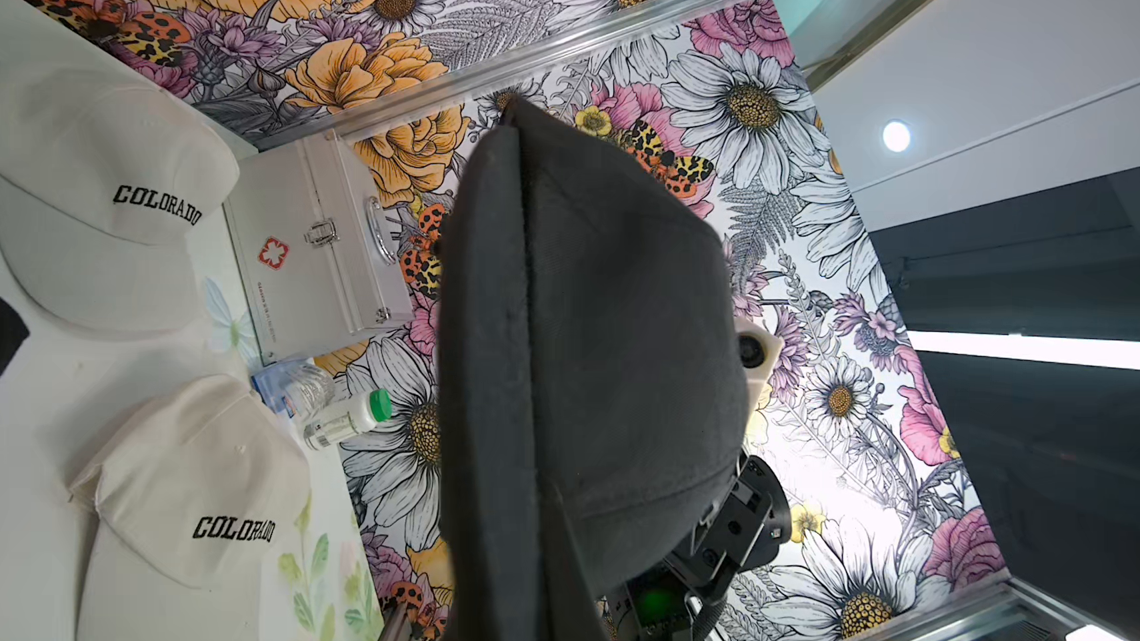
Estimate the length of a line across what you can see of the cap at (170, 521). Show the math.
Physical size ≈ 15.5 cm
Edges: (99, 523), (294, 520)
Size in pixels = √((294 - 99)² + (523 - 520)²) = 195 px
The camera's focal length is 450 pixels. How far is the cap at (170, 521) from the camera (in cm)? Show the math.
Depth = focal length · physical size / size in pixels = 450 · 15.5 / 195 = 35.8 cm
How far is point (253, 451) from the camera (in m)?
0.385
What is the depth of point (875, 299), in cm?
77.2
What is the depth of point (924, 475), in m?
0.741
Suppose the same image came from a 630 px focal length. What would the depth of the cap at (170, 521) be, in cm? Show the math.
Depth = focal length · physical size / size in pixels = 630 · 15.5 / 195 = 50.1 cm
